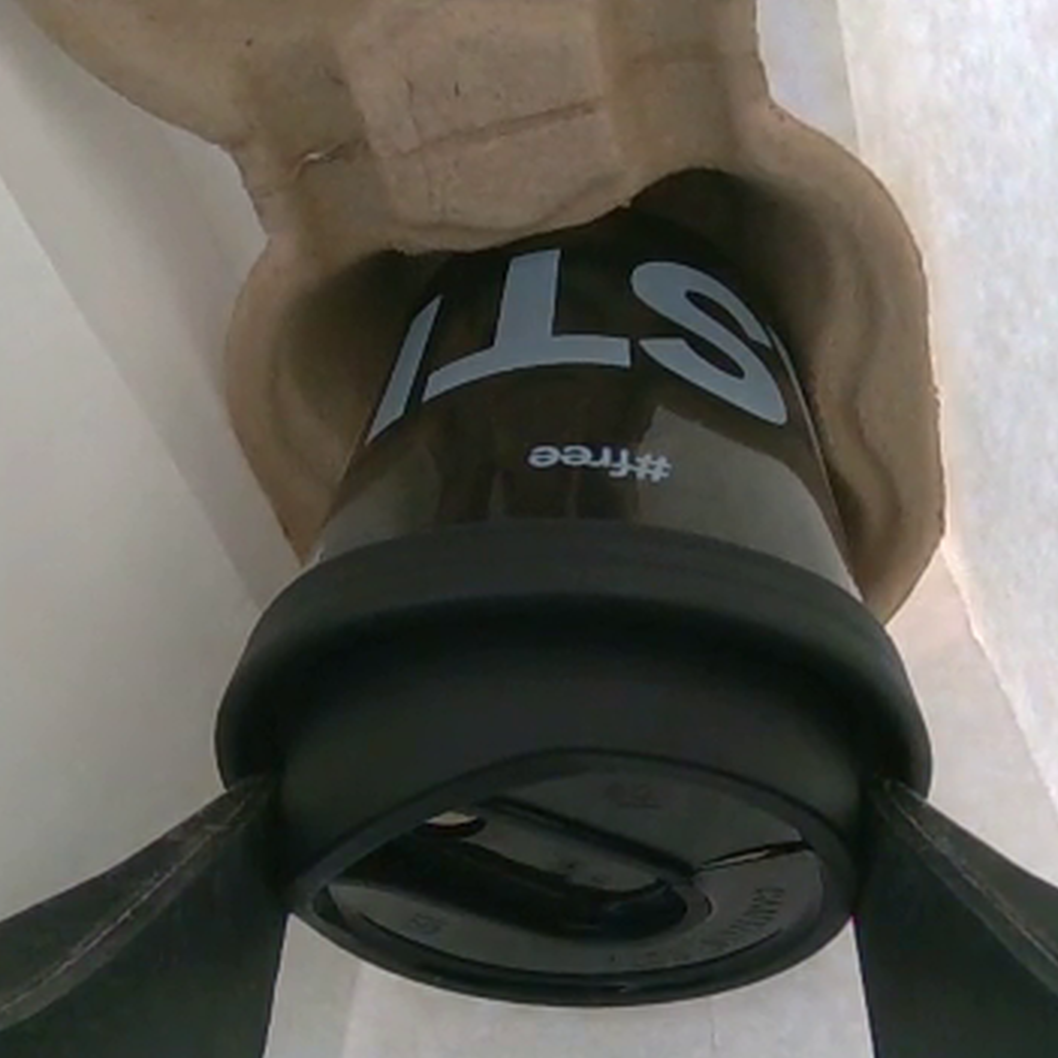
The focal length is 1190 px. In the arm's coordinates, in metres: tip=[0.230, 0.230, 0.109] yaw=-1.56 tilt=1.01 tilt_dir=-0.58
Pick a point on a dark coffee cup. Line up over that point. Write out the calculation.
Dark coffee cup: at (586, 414)
Spot straight below the gripper: (574, 801)
Error right in the picture ≈ 0.006 m
Error up in the picture ≈ 0.049 m
Picture right, in the arm's axes = (cos(yaw), sin(yaw)) = (cos(-1.56), sin(-1.56)) = (0.011, -1.000)
Picture up, in the arm's axes = (-sin(yaw), cos(yaw)) = (1.000, 0.011)
Move = error right · picture right + error up · picture up = 0.006 · (0.011, -1.000) + 0.049 · (1.000, 0.011) = (0.049, -0.005) m
Target = tip + move = (0.230, 0.230) + (0.049, -0.005) = (0.279, 0.225) m
Length of the move = √(0.049² + (-0.005)²) = 0.049 m
Lined up before moving (within 0.02 m)? 0.049 ≥ 0.02, so no
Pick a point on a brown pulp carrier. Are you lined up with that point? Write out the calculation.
Brown pulp carrier: at (417, 34)
Spot straight below the gripper: (574, 801)
Error right in the picture ≈ -0.003 m
Error up in the picture ≈ 0.102 m
Picture right, in the arm's axes = (cos(yaw), sin(yaw)) = (cos(-1.56), sin(-1.56)) = (0.011, -1.000)
Picture up, in the arm's axes = (-sin(yaw), cos(yaw)) = (1.000, 0.011)
Move = error right · picture right + error up · picture up = -0.003 · (0.011, -1.000) + 0.102 · (1.000, 0.011) = (0.102, 0.004) m
Target = tip + move = (0.230, 0.230) + (0.102, 0.004) = (0.332, 0.234) m
Length of the move = √(0.102² + 0.004²) = 0.102 m
Lined up (within 0.02 m)? 0.102 ≥ 0.02, so no
